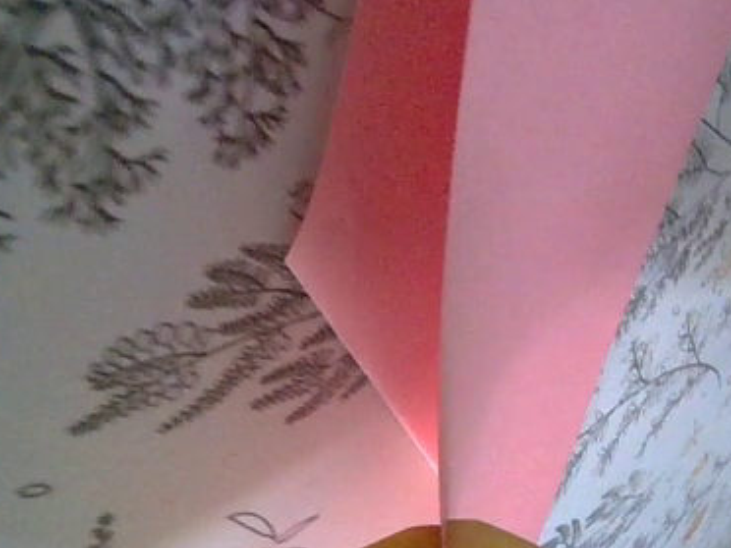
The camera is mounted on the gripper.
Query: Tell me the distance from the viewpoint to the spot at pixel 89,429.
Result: About 7.8 cm
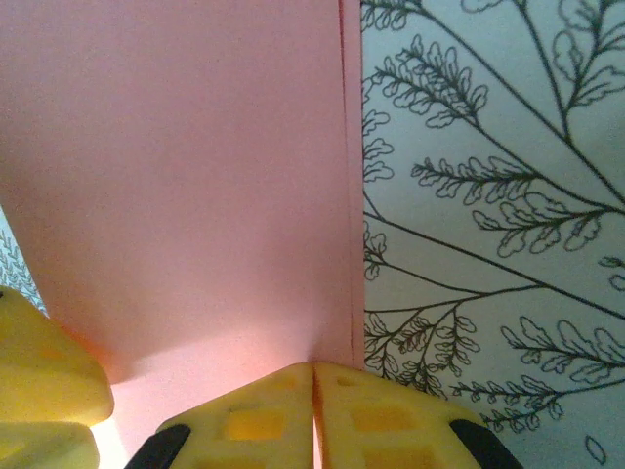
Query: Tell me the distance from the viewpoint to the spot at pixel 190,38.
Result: About 7.0 cm
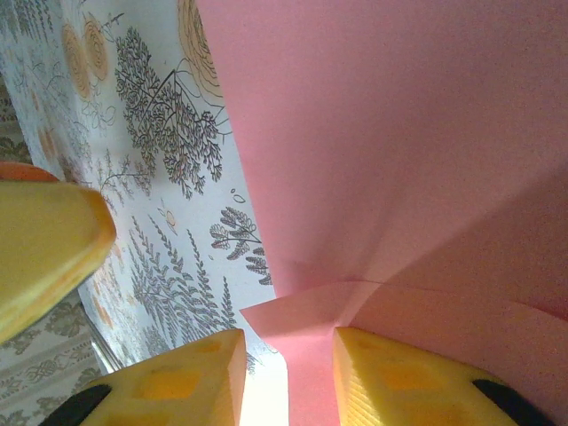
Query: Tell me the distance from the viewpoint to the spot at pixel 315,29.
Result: About 7.0 cm
